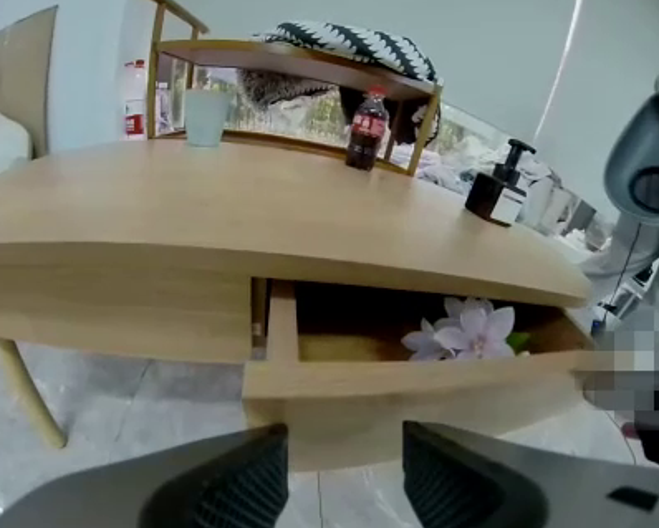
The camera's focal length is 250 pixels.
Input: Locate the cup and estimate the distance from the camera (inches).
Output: [204, 115], 15.2 in
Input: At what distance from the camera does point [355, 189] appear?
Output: 12.1 in
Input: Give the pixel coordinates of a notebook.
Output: I can't see the notebook here.
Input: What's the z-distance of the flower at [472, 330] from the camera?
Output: 5.6 in
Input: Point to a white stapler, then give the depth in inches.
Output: This photo doesn't show any white stapler.
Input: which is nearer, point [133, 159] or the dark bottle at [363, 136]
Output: point [133, 159]
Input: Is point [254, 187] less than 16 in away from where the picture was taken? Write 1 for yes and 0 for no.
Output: 1
